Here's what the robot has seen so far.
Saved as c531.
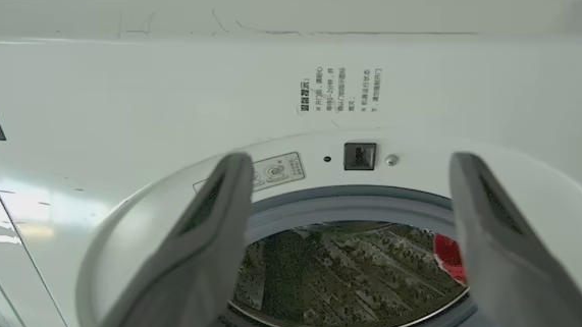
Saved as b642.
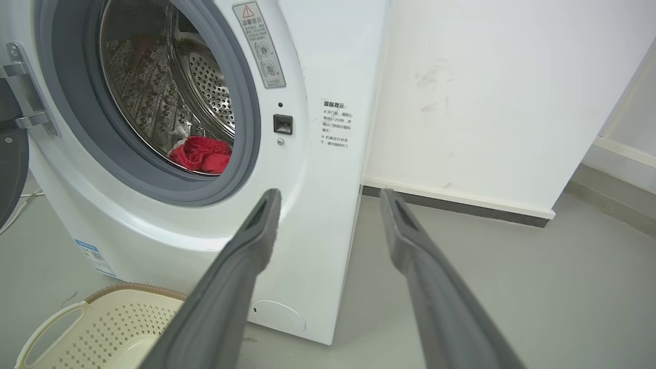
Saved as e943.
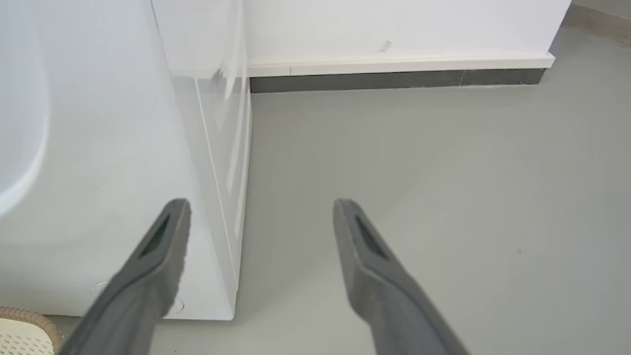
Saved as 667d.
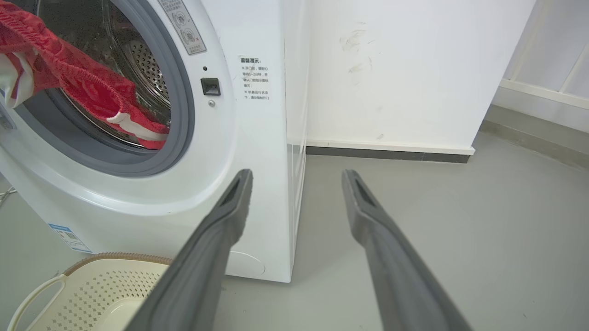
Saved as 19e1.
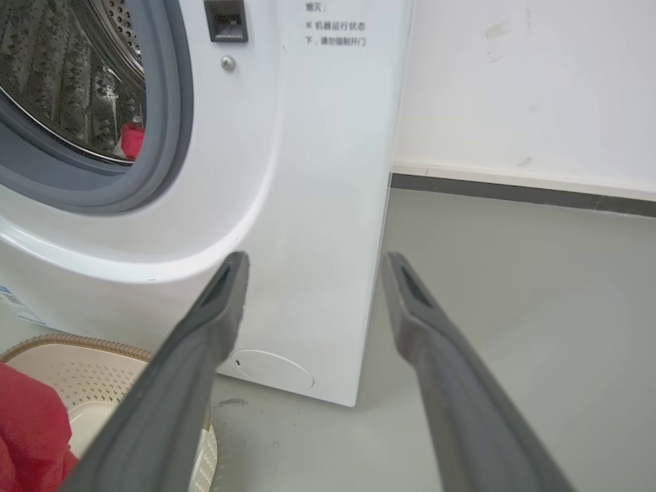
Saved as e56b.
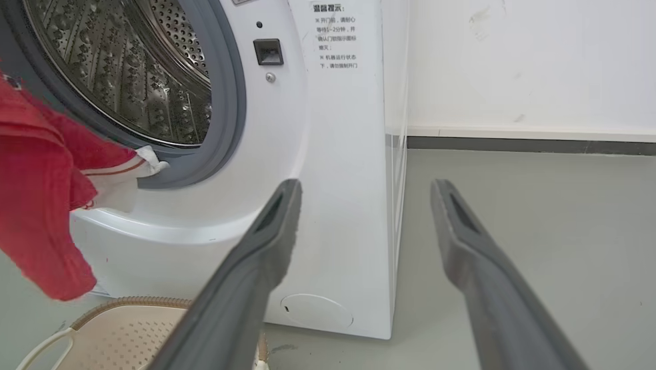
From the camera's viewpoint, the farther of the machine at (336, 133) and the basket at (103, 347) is the basket.
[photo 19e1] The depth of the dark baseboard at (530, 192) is 83.2cm.
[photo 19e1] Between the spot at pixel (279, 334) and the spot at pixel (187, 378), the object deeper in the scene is the spot at pixel (279, 334).
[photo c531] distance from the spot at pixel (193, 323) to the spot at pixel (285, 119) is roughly 22.8cm
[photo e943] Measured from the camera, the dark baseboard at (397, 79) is 91.0cm away.
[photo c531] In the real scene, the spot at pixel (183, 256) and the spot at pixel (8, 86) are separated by 26.4cm, point to point.
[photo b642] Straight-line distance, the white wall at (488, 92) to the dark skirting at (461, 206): 41.7cm.
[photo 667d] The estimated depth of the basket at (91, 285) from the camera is 46.4cm.
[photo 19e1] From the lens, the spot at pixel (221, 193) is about 27.5cm away.
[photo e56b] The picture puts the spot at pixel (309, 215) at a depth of 37.6cm.
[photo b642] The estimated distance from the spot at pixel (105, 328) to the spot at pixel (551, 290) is 109.0cm.
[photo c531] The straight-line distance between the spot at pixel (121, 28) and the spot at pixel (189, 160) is 9.1cm.
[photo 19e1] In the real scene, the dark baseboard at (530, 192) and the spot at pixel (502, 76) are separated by 29.6cm, point to point.
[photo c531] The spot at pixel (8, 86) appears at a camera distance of 29.9cm.
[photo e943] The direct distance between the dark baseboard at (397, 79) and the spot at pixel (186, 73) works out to 73.7cm.
